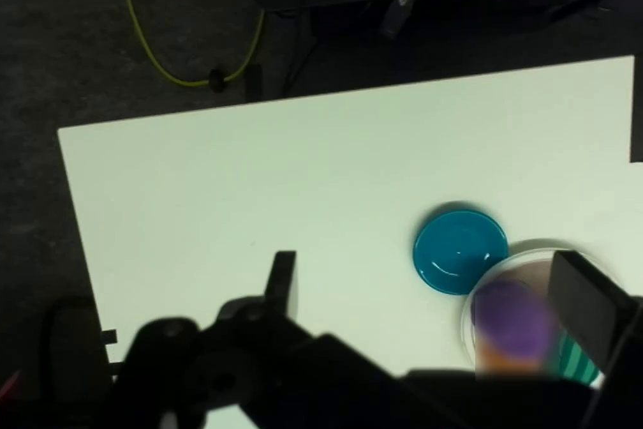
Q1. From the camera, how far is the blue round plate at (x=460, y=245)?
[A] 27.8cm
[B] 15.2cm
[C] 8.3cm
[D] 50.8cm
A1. [D]

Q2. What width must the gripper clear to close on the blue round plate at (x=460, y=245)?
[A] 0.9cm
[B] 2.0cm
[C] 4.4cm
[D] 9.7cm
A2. [D]

